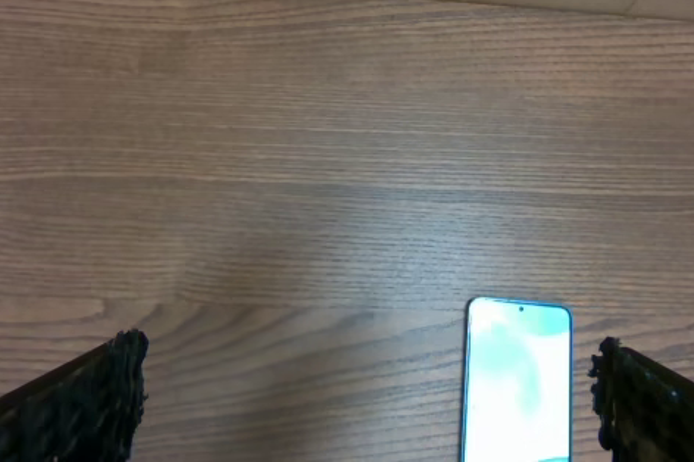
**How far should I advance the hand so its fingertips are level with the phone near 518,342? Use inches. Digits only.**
7.4

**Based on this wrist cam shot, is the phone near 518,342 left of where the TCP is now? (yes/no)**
No.

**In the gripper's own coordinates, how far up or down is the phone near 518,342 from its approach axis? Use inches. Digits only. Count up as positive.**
-6.6

